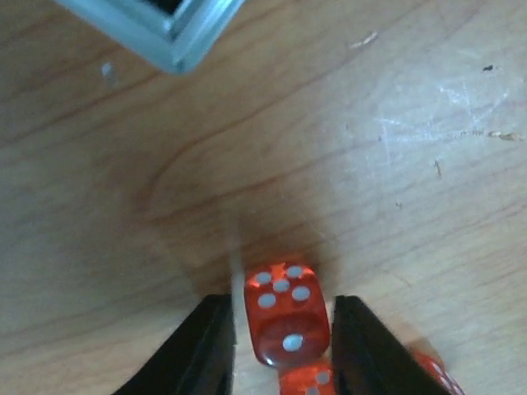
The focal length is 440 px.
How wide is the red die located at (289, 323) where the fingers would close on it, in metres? 0.015 m
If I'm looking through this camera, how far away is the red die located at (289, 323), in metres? 0.084 m
